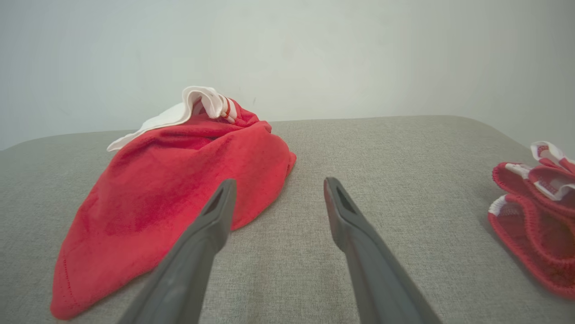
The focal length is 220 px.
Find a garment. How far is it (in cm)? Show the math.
Location: (164, 173)
Edges: (57, 260), (270, 131)
Size in the image = sqrt((270 - 57)^2 + (260 - 131)^2) = 249 px
Real size ≈ 21.9 cm
Distance = focal length * real size / size in the image = 220 * 21.9 / 249 = 19.3 cm
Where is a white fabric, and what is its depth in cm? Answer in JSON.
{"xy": [216, 104], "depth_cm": 20.6}
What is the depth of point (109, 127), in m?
0.639
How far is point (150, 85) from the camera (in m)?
0.570
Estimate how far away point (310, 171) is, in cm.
26.9
